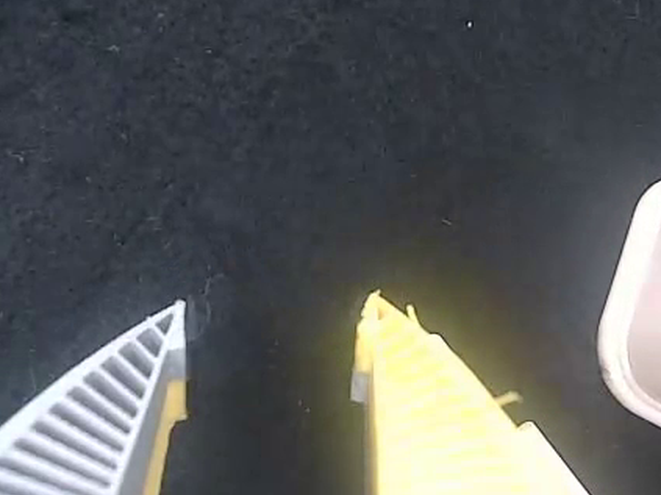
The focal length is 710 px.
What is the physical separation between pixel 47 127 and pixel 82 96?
11mm

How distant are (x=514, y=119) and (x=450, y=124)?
0.020 meters

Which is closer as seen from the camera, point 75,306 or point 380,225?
point 75,306

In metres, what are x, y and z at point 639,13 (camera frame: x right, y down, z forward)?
(0.094, -0.072, 0.226)

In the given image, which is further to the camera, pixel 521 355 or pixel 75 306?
pixel 521 355

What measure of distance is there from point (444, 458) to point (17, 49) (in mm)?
132

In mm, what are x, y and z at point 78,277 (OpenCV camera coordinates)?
(-57, 7, 158)

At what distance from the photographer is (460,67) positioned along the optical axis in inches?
7.90

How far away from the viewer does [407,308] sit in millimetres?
184

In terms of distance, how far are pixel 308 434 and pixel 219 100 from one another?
0.277 ft

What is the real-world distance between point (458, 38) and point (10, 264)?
5.25 inches

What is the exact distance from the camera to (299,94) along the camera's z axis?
183 millimetres

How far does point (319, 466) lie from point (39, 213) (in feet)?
0.289

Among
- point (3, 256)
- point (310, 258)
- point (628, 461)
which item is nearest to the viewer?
point (3, 256)

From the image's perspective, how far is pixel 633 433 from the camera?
201 millimetres

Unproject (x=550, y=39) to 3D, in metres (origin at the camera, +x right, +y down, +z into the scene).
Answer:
(0.064, -0.061, 0.213)

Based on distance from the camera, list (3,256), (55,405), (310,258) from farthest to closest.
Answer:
(310,258), (3,256), (55,405)

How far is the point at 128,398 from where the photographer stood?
0.105 meters

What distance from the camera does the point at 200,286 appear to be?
0.167 metres

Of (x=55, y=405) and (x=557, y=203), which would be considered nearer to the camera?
(x=55, y=405)

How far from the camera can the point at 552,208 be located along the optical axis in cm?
20.4

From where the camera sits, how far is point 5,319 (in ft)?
0.497

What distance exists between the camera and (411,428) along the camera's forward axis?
0.335ft
